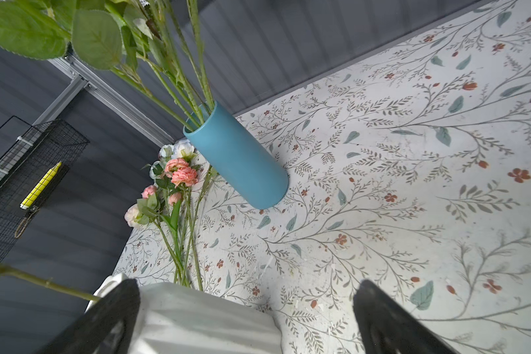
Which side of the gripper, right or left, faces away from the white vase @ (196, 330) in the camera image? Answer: Right
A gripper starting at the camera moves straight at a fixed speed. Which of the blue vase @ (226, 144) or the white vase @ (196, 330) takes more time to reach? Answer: The blue vase
